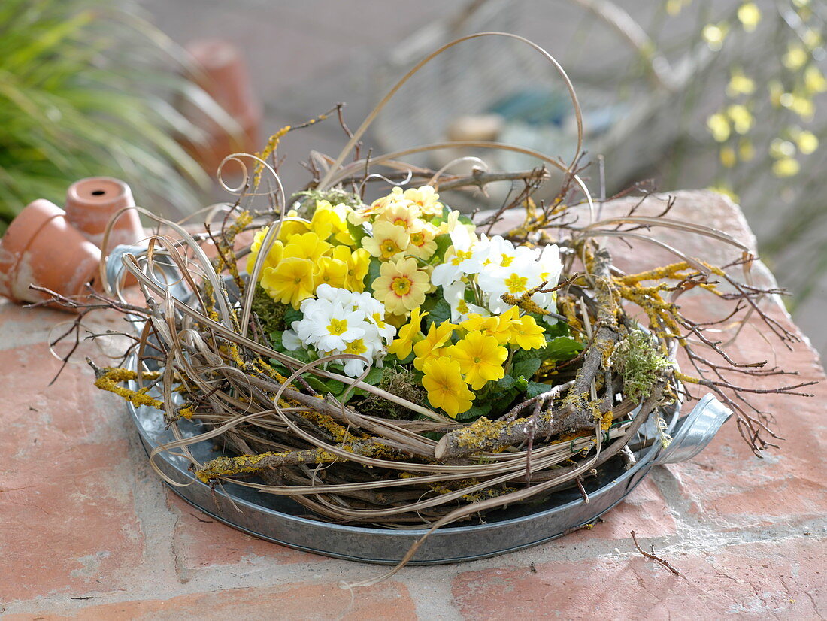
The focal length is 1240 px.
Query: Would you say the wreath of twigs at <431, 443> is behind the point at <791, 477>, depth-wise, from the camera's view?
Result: Nope.
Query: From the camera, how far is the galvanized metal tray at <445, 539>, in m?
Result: ~0.739 m.
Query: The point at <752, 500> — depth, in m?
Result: ~0.821 m.
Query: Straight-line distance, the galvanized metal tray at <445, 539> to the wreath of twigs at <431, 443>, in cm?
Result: ~6.2 cm.
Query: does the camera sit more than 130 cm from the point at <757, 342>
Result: Nope.
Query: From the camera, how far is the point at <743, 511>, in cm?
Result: ~81.2 cm.
